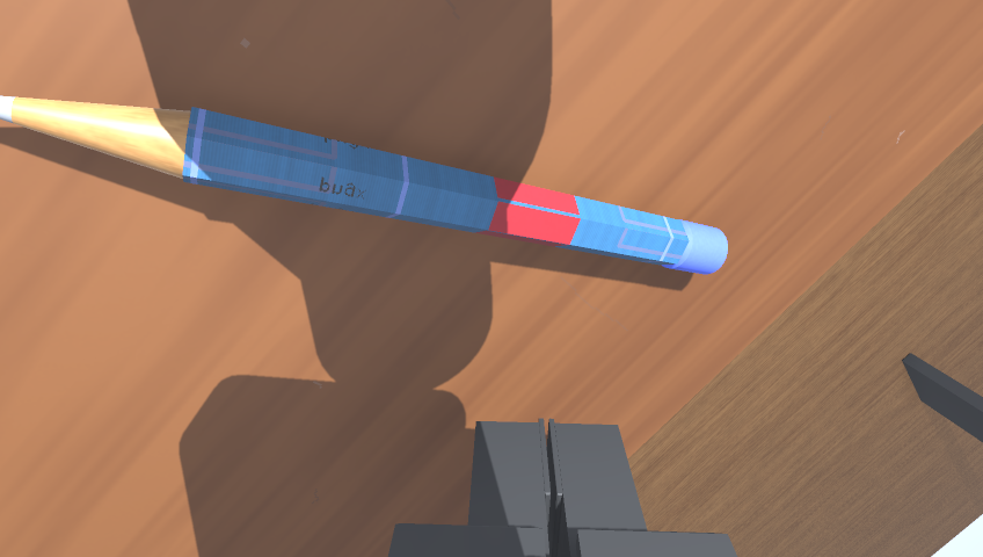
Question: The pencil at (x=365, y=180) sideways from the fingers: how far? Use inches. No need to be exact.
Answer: 1 to the left

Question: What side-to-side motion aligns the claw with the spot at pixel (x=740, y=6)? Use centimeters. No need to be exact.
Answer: 3 to the right

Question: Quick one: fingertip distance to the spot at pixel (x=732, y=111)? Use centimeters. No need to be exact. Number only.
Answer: 8

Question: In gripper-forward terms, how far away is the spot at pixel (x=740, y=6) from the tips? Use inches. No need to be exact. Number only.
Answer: 1

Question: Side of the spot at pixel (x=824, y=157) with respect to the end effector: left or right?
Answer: right

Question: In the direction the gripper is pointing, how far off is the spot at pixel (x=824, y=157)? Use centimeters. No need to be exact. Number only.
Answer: 4

